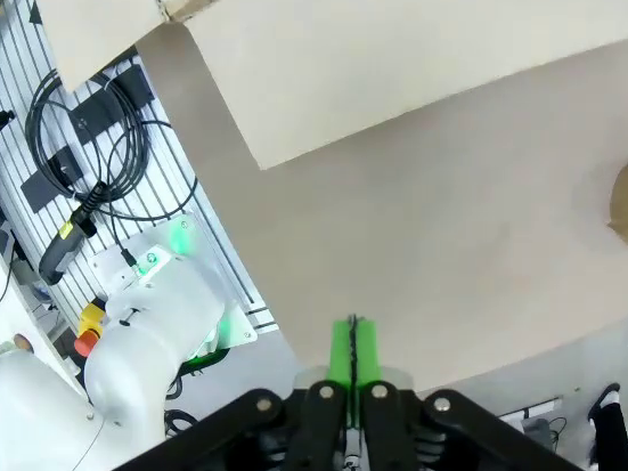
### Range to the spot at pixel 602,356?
Close to 132.7 centimeters.

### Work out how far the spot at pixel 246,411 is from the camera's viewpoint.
The camera is 9.8 centimeters from the spot at pixel 246,411.

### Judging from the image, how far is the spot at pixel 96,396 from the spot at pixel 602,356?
About 173.4 centimeters apart.

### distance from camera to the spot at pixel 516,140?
It's 35.8 centimeters away.

